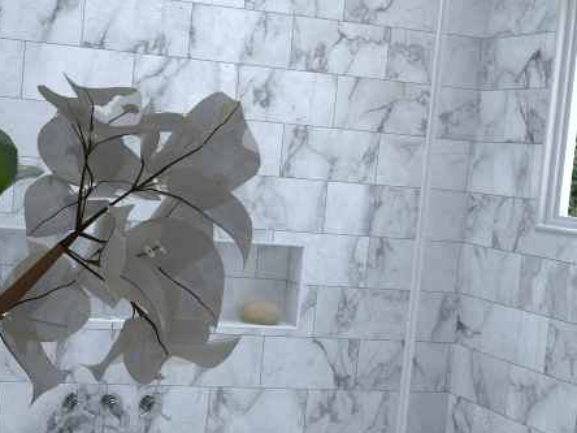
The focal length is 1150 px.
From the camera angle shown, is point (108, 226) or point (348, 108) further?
point (348, 108)

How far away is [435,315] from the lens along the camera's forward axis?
5.15 meters

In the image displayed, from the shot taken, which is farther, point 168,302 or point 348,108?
point 348,108

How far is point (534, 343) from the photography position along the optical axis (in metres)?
4.78

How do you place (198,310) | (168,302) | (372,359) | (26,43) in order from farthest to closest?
(26,43) → (372,359) → (198,310) → (168,302)

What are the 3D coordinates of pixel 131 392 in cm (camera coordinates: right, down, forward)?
(-66, 75, 486)

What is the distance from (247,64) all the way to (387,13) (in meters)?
0.73

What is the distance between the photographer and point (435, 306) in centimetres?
517

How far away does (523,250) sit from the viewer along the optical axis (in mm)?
5048

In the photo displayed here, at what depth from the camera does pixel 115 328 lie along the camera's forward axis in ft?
16.3

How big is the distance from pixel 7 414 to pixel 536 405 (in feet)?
7.04

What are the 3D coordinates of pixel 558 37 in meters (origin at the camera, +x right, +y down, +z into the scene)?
(1.20, -0.80, 5.38)

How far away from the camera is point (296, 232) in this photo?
5245 millimetres

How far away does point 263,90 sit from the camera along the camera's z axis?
549 centimetres

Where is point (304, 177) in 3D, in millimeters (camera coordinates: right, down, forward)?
(71, -179, 5352)

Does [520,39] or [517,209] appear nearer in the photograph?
[517,209]

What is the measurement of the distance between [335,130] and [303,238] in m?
0.57

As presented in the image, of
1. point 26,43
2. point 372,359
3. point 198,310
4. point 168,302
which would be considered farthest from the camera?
point 26,43

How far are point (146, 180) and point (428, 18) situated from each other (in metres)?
5.38

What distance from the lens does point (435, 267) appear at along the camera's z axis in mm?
5248

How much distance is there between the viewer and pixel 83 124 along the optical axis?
0.39 meters

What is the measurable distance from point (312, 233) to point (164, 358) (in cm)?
488

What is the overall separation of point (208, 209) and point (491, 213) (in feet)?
16.2
